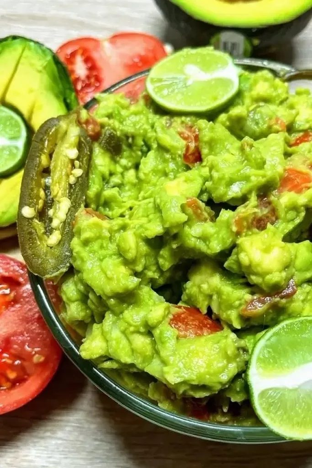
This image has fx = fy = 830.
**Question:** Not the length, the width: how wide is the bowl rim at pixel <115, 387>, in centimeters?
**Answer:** 15.7 cm

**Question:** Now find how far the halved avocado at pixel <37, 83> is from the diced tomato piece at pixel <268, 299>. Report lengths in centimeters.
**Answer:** 18.4 cm

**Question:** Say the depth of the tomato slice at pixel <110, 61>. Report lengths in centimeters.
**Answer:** 50.5 cm

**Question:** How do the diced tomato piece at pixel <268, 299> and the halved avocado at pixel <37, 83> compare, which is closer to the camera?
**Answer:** the diced tomato piece

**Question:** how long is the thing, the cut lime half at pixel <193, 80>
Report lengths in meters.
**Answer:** 0.046 m

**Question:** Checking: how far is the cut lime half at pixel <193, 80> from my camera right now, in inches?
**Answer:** 16.3 in

